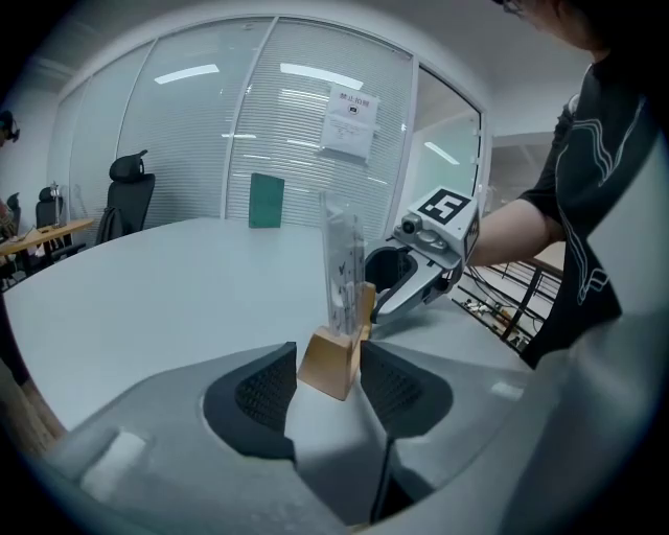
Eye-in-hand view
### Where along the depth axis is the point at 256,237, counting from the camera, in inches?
22 in.

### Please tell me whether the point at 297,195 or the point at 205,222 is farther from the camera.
The point at 297,195.

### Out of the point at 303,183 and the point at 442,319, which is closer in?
The point at 442,319.

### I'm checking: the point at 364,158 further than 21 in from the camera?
Yep.

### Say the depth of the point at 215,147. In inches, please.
28 in.

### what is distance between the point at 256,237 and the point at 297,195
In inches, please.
20 in.

